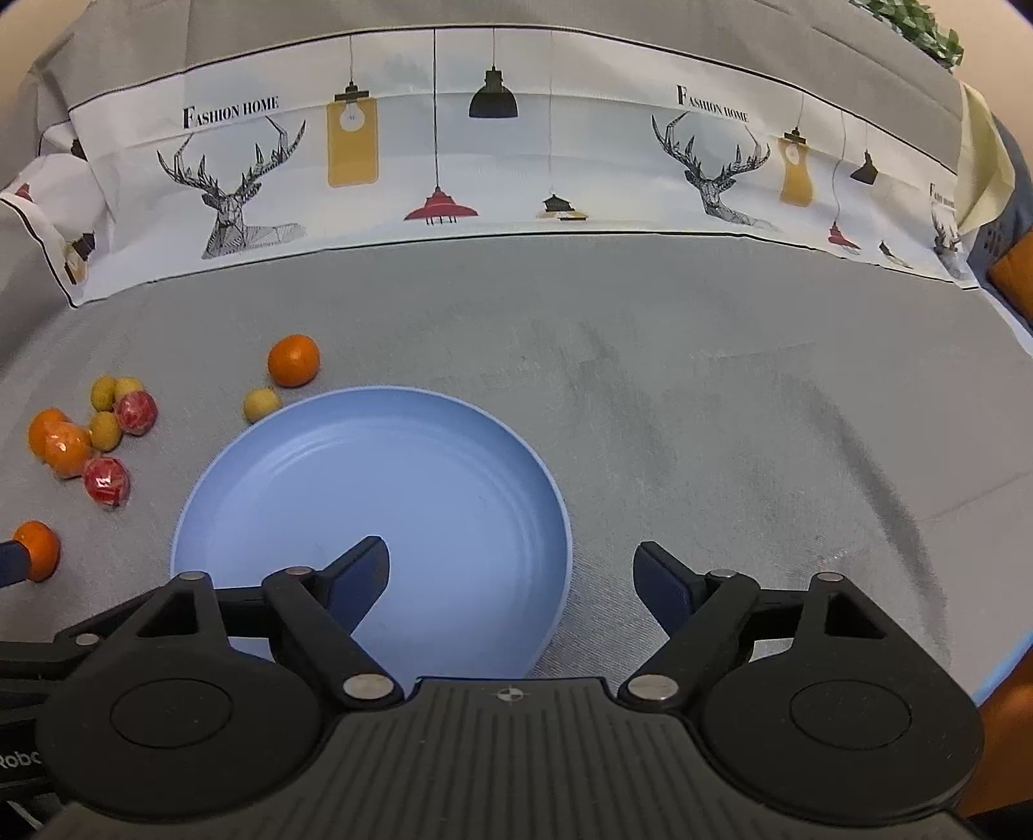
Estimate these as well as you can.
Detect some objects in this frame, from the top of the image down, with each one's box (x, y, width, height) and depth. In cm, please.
- orange tangerine: [267, 335, 53, 53]; 30.3 cm
- yellow-green small fruit: [90, 375, 26, 37]; 27.1 cm
- yellow-green small fruit: [114, 377, 32, 26]; 27.4 cm
- blue plate: [171, 386, 401, 304]; 24.7 cm
- yellow-green small fruit: [243, 388, 39, 36]; 28.2 cm
- red wrapped candy ball: [114, 390, 44, 46]; 26.1 cm
- yellow-green small fruit: [89, 411, 34, 42]; 25.1 cm
- red wrapped candy ball: [83, 457, 47, 50]; 22.1 cm

